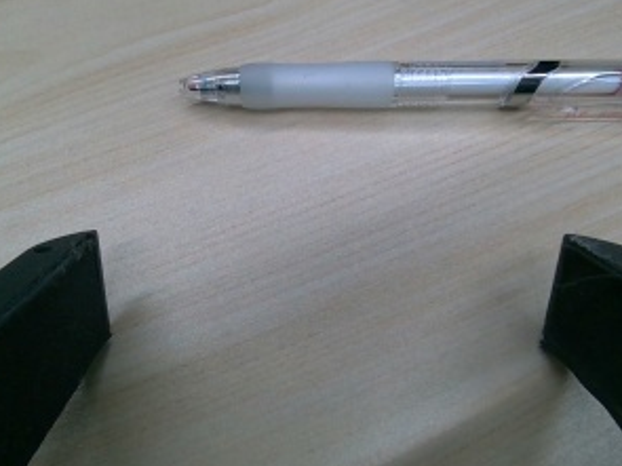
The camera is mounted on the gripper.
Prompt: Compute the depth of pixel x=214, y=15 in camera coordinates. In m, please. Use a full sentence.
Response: In camera coordinates, pixel x=214, y=15 has a depth of 0.141 m.

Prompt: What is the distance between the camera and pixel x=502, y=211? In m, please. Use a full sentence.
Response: The distance from the camera to pixel x=502, y=211 is 0.114 m.

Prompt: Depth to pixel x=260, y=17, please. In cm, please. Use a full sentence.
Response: From the lens, pixel x=260, y=17 is about 14.1 cm away.

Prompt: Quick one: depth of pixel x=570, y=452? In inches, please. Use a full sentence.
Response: Looking through the camera, pixel x=570, y=452 is about 3.6 in away.

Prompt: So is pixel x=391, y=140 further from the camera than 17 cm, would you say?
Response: No.

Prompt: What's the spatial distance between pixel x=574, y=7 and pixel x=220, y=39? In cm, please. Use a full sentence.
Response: Measured point to point, pixel x=574, y=7 and pixel x=220, y=39 are 11.2 cm apart.

